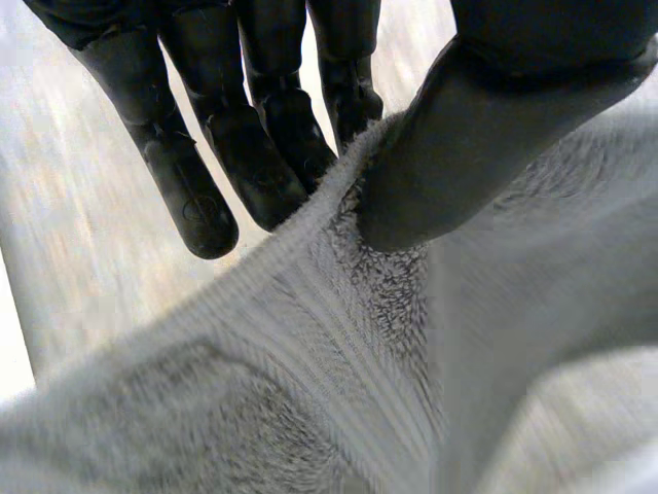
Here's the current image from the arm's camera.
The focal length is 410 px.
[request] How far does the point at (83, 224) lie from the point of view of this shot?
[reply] 0.528 m.
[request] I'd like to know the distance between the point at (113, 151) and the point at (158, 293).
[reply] 0.204 m.
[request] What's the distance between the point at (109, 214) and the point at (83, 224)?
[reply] 0.035 m.
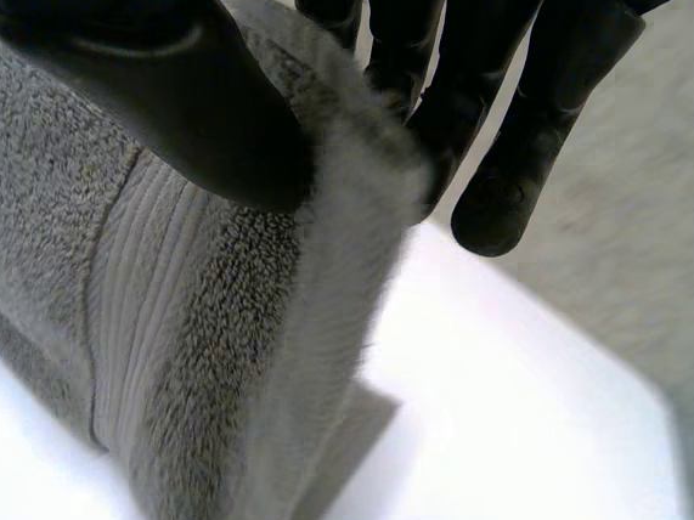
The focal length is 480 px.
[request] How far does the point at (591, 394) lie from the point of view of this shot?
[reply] 0.557 m.
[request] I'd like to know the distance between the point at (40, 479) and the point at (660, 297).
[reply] 0.689 m.
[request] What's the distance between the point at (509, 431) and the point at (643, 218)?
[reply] 0.363 m.
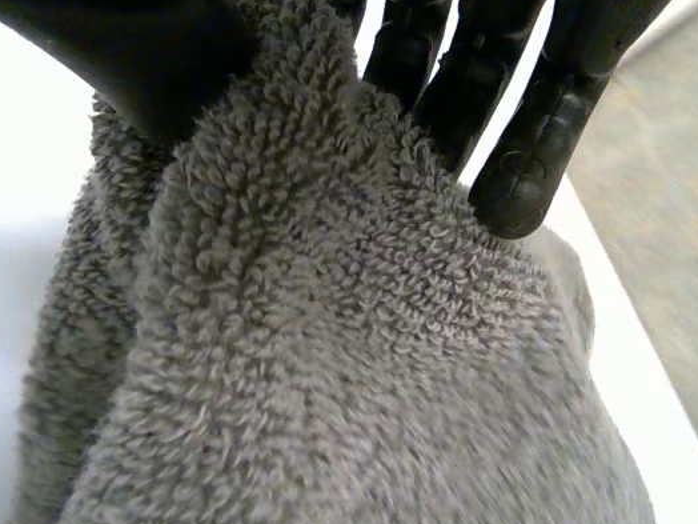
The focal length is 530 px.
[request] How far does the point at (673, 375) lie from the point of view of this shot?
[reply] 0.648 m.
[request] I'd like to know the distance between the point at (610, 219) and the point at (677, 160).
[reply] 0.116 m.
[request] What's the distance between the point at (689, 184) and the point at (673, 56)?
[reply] 0.217 m.
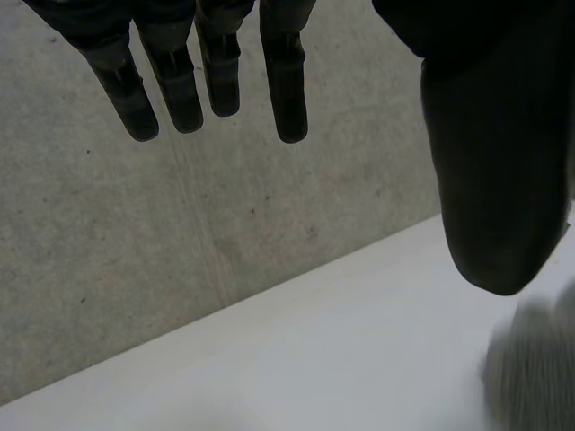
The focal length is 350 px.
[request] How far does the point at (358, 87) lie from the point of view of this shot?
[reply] 0.798 m.
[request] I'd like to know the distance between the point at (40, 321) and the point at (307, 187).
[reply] 0.504 m.
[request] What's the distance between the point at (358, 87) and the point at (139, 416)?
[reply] 0.736 m.
